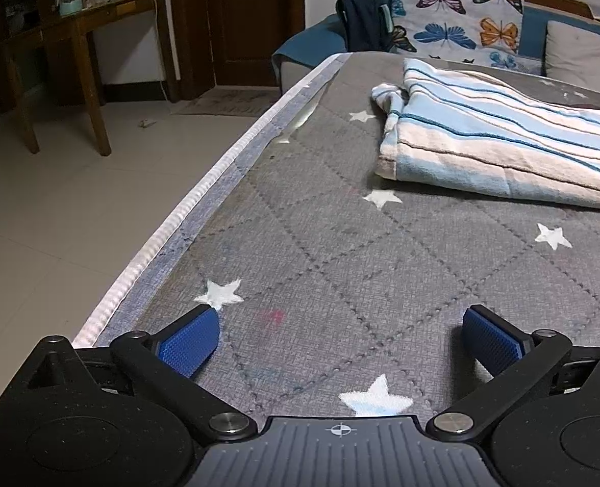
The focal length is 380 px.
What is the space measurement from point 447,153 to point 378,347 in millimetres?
137

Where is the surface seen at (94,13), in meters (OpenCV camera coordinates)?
(-1.095, -1.136, 1.467)

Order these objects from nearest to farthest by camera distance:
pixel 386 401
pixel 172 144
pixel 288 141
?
pixel 386 401 → pixel 288 141 → pixel 172 144

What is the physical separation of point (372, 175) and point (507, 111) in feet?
0.52

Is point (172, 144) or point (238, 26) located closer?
point (172, 144)

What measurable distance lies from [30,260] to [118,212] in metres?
0.45

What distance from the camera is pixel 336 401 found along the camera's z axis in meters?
0.14

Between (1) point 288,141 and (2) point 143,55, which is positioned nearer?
(1) point 288,141

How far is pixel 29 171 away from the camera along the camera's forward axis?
1.87 meters

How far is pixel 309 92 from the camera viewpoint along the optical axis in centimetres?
38.3

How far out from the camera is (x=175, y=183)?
63.46 inches

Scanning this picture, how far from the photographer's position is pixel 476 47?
53.47 inches

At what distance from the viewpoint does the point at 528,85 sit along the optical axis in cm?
41.1

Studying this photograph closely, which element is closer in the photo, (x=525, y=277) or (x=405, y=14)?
(x=525, y=277)

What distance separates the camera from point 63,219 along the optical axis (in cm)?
149.0

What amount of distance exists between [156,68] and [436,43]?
1880mm

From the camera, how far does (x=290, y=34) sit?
1.92m

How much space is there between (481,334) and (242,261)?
124 millimetres

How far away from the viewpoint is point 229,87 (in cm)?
246.1

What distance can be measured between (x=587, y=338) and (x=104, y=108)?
3.03 m

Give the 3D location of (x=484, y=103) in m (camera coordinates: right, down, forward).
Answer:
(0.163, -0.125, 0.293)

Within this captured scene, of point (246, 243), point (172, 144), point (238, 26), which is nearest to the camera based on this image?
point (246, 243)

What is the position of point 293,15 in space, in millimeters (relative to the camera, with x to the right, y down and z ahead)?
(-65, -1258, 1828)
